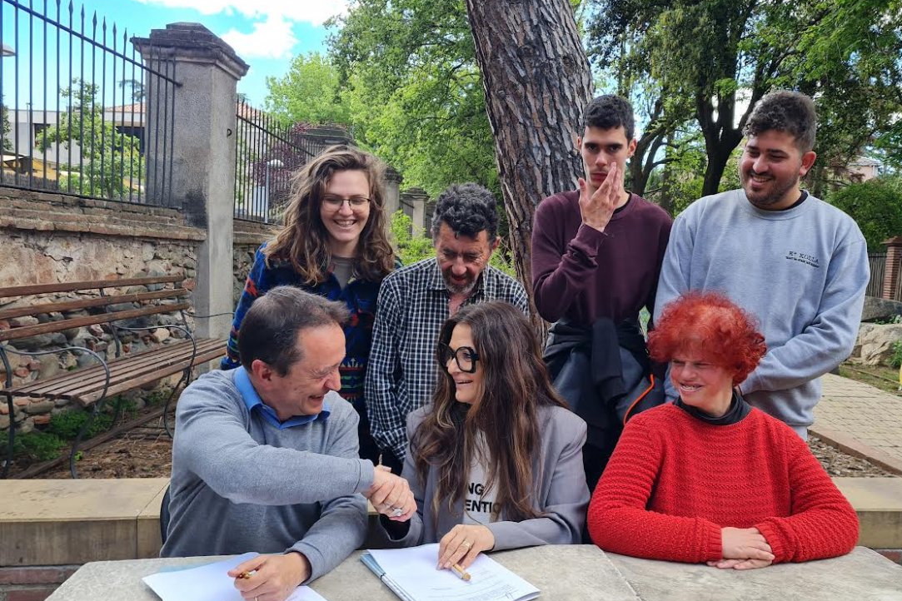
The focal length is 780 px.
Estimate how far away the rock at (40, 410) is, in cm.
523.8
